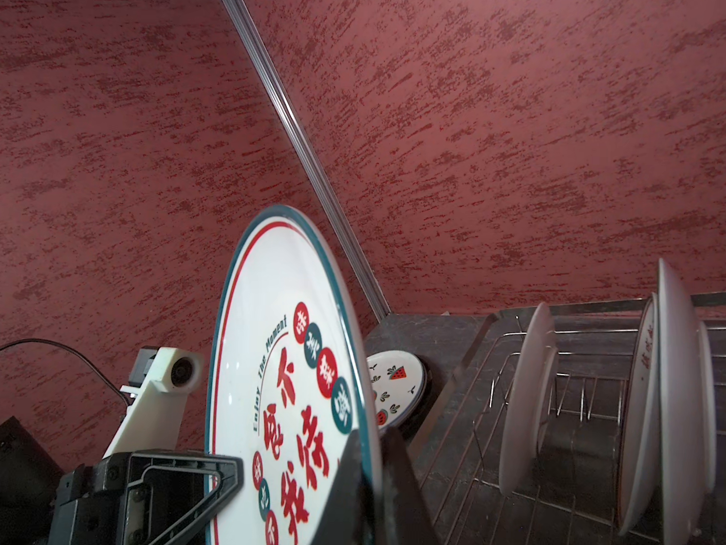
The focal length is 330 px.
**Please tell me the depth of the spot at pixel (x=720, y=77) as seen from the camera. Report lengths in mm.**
roughly 336 millimeters

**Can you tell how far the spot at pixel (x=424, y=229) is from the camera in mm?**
roughly 736 millimeters

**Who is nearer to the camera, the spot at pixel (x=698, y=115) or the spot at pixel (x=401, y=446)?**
the spot at pixel (x=401, y=446)

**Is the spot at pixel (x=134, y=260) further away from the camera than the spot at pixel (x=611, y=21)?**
yep

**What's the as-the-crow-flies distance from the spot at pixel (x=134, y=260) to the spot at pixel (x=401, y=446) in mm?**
roughly 728 millimeters

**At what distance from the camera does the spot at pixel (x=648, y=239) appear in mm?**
roughly 452 millimeters

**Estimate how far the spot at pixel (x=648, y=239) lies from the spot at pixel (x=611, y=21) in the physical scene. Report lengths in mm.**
roughly 270 millimeters

